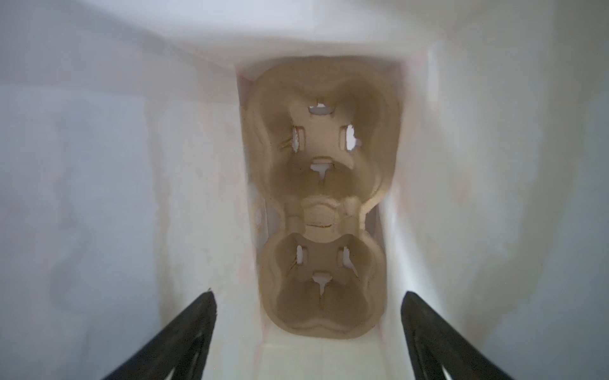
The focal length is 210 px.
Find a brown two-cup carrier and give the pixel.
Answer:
(323,204)

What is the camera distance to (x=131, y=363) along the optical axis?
0.063 m

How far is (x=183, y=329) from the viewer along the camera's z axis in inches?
3.12

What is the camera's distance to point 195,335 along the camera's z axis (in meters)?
0.082

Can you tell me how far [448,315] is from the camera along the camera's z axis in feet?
0.333

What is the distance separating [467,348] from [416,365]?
2.7 centimetres

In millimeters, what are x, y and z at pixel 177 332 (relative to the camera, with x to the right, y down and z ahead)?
(-47, 51, 77)

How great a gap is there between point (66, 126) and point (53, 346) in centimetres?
6.7

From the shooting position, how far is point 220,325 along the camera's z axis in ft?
0.456

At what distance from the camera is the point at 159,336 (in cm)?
7.3

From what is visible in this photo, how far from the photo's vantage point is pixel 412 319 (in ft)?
0.268

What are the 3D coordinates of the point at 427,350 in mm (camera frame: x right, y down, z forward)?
(42, 56, 76)

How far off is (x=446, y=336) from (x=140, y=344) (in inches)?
4.69

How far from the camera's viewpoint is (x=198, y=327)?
0.086 meters

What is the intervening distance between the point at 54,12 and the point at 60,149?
29 millimetres
